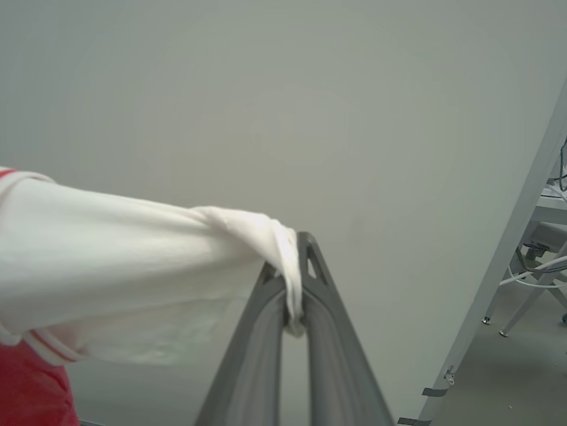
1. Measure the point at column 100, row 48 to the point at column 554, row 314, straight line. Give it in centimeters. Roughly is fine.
Around 226 cm.
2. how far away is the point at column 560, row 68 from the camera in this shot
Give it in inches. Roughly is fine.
Around 13 in.
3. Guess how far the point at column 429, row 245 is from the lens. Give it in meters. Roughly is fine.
Around 0.43 m.
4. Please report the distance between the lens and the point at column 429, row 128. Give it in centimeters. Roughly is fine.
Around 36 cm.
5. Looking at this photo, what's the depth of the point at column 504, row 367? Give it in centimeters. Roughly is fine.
Around 119 cm.
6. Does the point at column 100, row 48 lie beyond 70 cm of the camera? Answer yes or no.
No.
